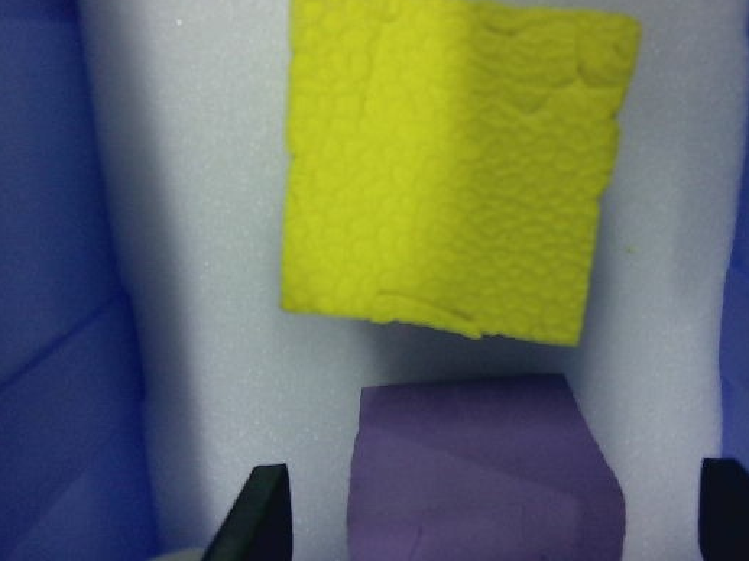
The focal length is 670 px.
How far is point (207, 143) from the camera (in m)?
0.173
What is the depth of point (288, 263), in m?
0.119
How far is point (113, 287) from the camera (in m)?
0.179
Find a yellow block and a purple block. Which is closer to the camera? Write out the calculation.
Yellow block: at (457, 178), depth: about 11.7 cm
Purple block: at (479, 463), depth: about 15.2 cm
Depths: 11.7 < 15.2
Closer: yellow block
